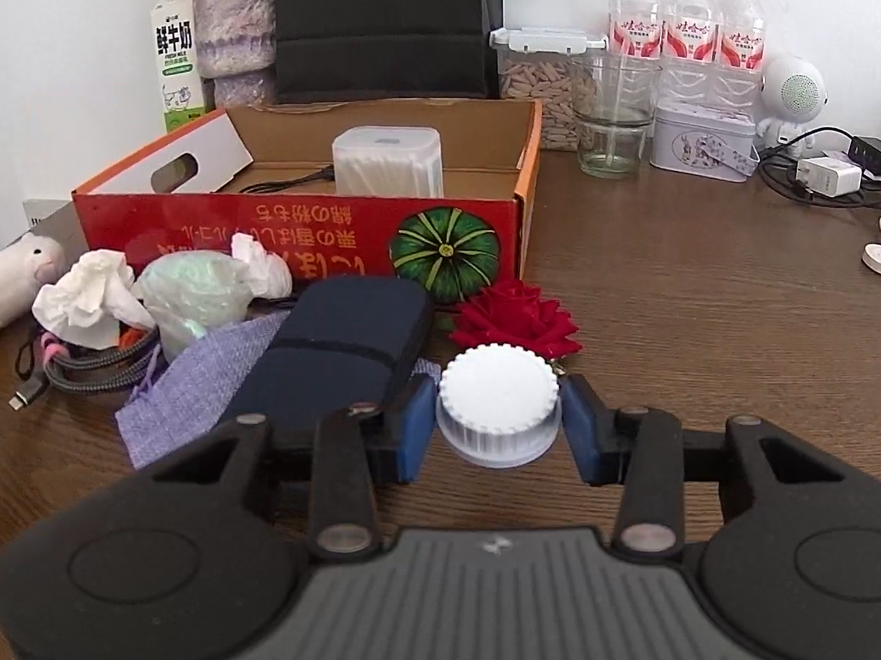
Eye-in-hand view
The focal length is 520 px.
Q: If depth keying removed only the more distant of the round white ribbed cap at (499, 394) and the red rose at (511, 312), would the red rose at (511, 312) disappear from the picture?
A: yes
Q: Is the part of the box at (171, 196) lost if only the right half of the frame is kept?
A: yes
